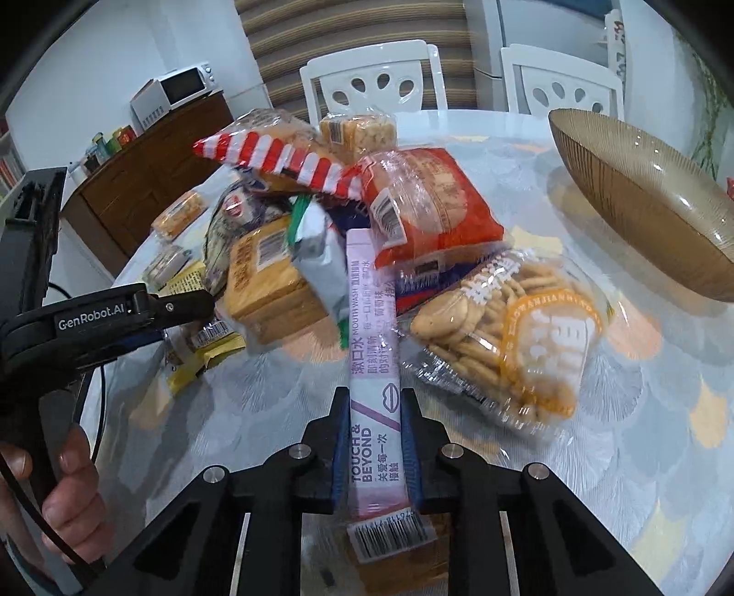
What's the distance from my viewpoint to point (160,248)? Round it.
11 inches
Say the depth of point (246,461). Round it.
5 inches
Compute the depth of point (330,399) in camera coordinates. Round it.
5 inches
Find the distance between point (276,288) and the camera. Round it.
5 inches
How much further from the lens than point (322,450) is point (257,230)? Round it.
4 inches
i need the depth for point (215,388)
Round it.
6 inches
